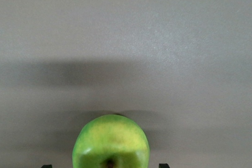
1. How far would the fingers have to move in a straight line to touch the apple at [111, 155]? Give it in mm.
15 mm.
